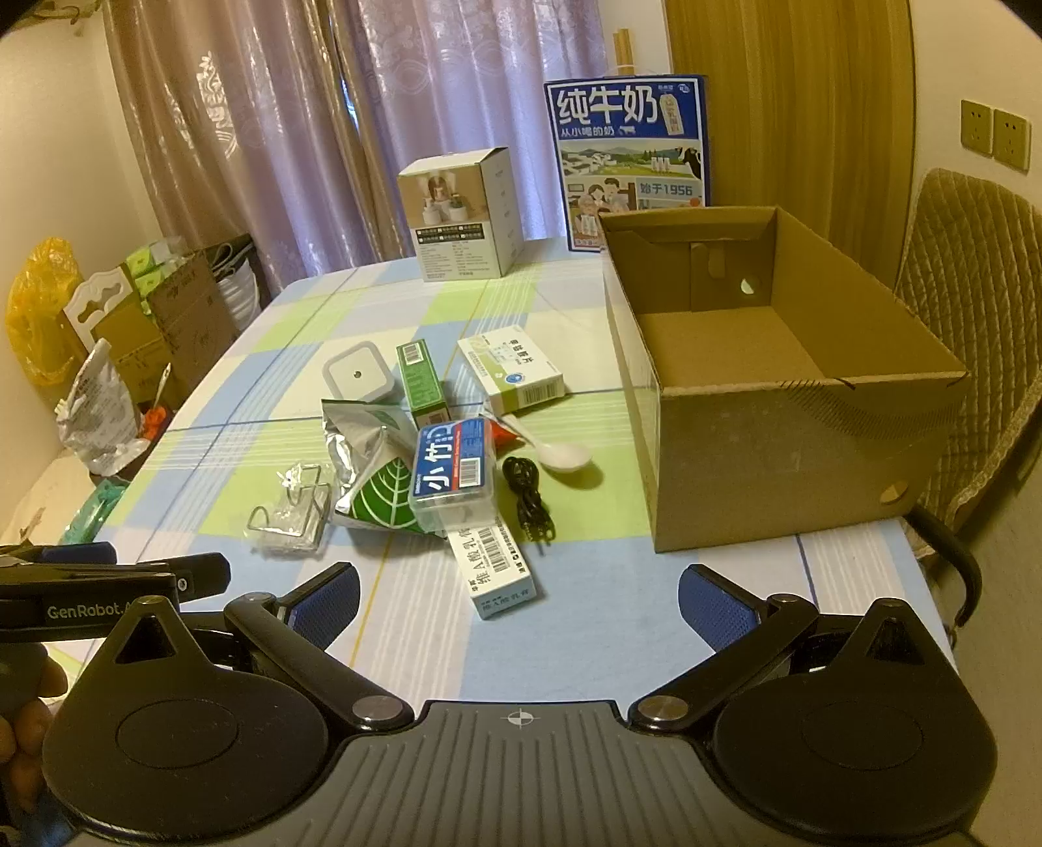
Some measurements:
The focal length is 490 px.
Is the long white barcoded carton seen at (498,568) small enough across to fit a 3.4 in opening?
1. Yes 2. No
1. Yes
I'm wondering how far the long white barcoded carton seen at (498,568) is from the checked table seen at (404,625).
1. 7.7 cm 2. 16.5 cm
1. 7.7 cm
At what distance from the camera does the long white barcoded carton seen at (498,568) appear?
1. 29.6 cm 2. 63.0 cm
1. 29.6 cm
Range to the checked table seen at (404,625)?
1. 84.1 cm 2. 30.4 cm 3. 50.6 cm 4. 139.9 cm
2. 30.4 cm
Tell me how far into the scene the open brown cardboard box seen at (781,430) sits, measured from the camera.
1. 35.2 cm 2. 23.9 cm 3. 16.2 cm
2. 23.9 cm
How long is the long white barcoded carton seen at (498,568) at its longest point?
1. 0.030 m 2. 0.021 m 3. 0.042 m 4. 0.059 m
4. 0.059 m
